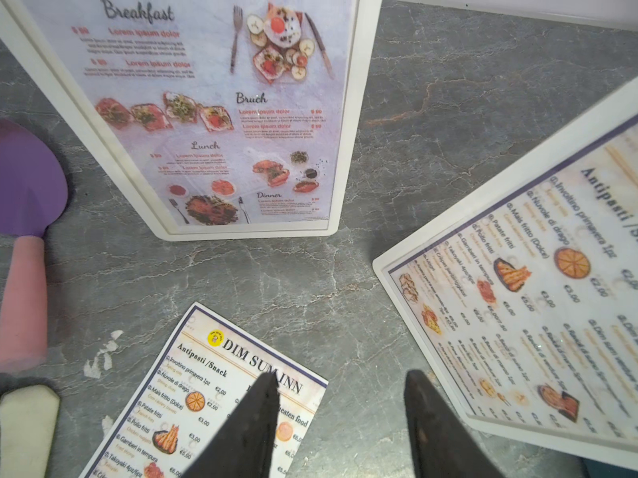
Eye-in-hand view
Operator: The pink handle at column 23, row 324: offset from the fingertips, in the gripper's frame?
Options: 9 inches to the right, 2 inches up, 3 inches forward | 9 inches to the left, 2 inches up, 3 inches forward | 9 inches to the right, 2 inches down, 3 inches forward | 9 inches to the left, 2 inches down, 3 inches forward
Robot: 9 inches to the left, 2 inches down, 3 inches forward
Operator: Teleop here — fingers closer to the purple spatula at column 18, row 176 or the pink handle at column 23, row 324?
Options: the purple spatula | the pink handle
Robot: the pink handle
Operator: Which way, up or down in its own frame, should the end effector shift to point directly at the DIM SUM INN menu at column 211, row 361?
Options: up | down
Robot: down
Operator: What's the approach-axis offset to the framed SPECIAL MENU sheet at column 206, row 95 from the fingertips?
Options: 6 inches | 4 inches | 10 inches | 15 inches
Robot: 4 inches
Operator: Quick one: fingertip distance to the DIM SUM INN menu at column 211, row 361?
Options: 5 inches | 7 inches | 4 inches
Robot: 7 inches
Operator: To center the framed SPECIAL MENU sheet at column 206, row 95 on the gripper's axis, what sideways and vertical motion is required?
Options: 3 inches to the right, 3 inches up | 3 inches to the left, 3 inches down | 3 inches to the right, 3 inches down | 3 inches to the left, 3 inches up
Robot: 3 inches to the left, 3 inches up
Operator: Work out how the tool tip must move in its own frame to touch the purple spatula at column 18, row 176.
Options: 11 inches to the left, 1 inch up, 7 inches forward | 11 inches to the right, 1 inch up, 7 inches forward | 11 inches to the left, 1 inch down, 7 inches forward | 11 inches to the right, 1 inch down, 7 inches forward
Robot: 11 inches to the left, 1 inch up, 7 inches forward
